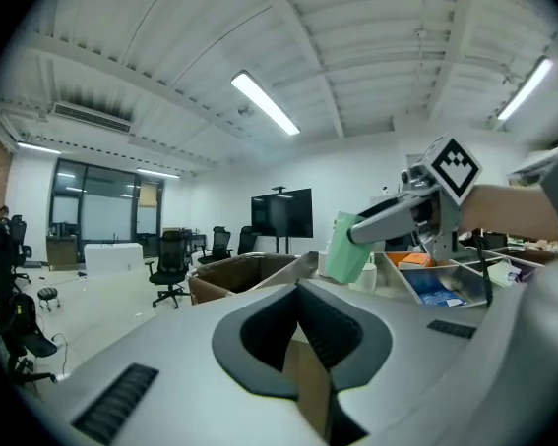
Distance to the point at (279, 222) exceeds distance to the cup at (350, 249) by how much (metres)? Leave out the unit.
2.16
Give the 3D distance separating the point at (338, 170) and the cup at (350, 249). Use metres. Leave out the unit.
2.46
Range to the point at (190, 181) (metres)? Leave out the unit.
4.57
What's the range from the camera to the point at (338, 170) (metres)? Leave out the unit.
2.27
